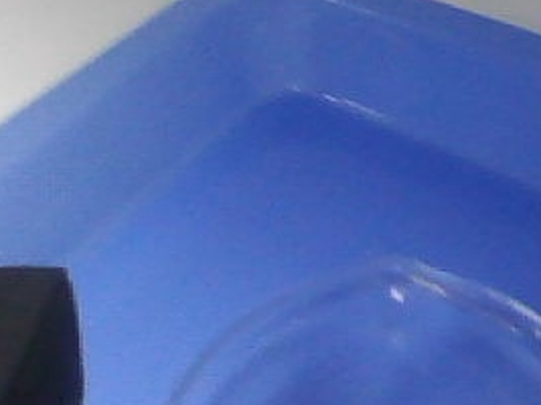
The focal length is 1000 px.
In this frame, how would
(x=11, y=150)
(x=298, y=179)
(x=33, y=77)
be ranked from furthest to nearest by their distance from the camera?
(x=33, y=77)
(x=298, y=179)
(x=11, y=150)

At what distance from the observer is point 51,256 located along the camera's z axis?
251 millimetres

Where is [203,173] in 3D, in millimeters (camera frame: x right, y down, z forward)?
(-18, -8, 273)

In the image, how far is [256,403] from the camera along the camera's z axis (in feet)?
0.780

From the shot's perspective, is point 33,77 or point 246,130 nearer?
point 246,130

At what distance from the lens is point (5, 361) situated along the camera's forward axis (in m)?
0.095

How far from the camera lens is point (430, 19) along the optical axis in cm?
26.3

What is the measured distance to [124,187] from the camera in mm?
262

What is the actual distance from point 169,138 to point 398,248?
0.068 meters

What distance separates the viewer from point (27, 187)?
24.4 centimetres

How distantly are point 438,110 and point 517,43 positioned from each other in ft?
0.096

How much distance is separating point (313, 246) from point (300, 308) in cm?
1.8

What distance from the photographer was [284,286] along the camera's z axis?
0.246 m

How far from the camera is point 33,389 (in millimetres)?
100

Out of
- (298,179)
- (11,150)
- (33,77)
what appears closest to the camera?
(11,150)

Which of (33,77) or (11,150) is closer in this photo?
(11,150)

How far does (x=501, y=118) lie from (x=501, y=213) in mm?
25

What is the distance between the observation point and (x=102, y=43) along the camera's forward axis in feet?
1.071

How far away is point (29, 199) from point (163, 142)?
0.130ft

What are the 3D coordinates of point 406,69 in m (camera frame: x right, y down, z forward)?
(0.037, -0.036, 0.271)

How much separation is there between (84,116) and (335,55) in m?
0.073

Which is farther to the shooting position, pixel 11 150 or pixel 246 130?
pixel 246 130

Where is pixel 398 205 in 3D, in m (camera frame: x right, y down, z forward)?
(0.033, 0.001, 0.259)
